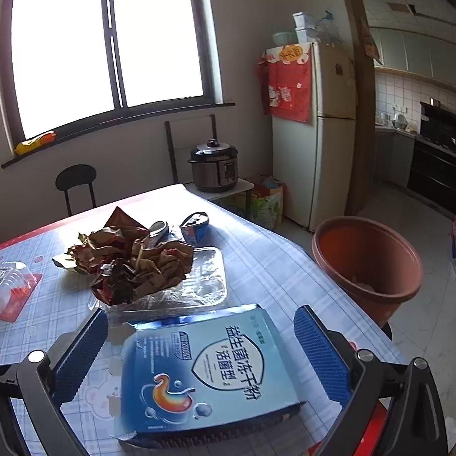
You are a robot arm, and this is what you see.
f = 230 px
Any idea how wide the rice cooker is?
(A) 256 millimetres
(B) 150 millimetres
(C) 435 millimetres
(A) 256 millimetres
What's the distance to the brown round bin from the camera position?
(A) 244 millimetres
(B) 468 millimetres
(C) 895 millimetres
(B) 468 millimetres
